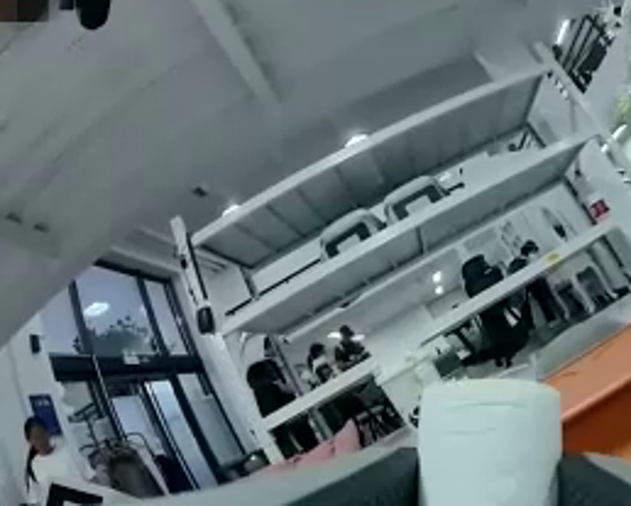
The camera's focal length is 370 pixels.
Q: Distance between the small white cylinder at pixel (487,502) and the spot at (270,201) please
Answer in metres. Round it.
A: 1.7 m
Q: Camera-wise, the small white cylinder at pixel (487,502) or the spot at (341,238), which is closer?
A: the small white cylinder at pixel (487,502)
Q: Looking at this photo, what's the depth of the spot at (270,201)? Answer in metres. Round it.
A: 1.8 m
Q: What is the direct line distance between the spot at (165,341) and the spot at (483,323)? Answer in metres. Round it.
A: 6.2 m
